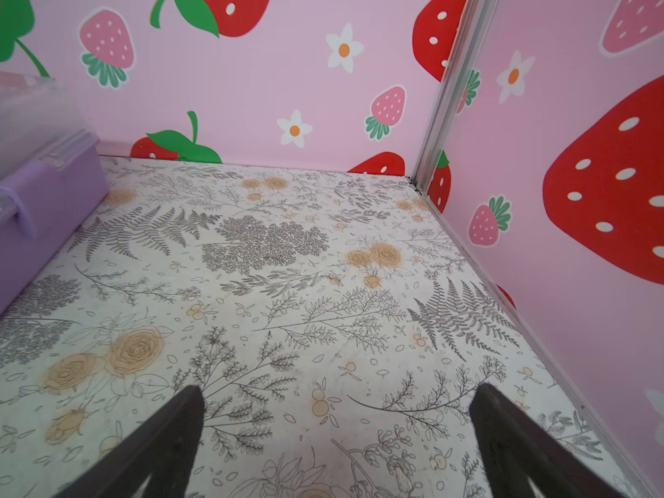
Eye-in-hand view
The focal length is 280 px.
Q1. How far away does the box seen at <9, 233> sit from the point where this was shot in cm? No need to be exact.
A1. 24 cm

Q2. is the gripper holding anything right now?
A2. No, it's empty.

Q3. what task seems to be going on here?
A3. No clear task is visible; the gripper is just open over a mostly empty surface.

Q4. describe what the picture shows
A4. Two dark gripper fingers point over a white surface with a botanical print, with pink strawberry-patterned walls behind and to the right and part of a purple and clear container at the left.

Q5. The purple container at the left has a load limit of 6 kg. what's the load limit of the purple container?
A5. Its load limit is 6 kg.

